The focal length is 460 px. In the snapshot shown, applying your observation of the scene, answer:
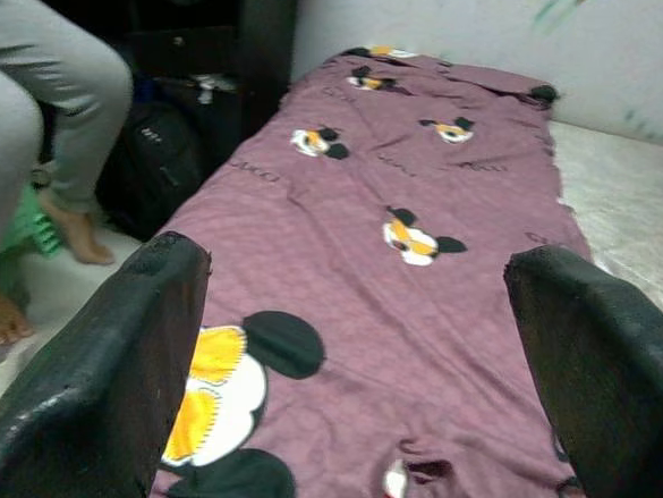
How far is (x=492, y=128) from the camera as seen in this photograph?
1.071 m

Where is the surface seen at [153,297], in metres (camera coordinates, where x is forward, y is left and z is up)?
(0.070, 0.027, -0.007)

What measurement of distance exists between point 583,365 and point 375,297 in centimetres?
50.7

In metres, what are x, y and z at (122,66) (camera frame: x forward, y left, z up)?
(0.869, 0.396, 0.346)

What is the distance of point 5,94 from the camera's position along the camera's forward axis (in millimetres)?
663

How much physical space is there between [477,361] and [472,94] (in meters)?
0.876

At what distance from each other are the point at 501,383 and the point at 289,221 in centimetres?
35.9

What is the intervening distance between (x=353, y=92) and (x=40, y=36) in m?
0.655

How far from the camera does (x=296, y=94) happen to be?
112.6 centimetres

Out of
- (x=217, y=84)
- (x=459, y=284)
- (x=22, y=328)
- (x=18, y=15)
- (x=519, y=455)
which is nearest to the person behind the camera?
(x=519, y=455)

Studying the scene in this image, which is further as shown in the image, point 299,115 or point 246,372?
point 299,115

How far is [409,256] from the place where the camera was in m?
0.663

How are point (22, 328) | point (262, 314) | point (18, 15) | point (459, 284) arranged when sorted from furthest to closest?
point (22, 328), point (18, 15), point (459, 284), point (262, 314)

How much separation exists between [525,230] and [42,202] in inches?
39.56

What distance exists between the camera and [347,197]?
2.509 feet

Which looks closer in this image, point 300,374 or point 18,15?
point 300,374

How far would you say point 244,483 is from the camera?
37.9 cm

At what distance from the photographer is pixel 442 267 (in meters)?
0.656

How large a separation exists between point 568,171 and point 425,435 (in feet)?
2.694

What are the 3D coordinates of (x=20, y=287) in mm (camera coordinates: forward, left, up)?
(1040, 700, -87)

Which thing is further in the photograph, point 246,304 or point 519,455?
point 246,304

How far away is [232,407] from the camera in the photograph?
1.423ft

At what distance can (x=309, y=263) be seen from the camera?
61.8cm
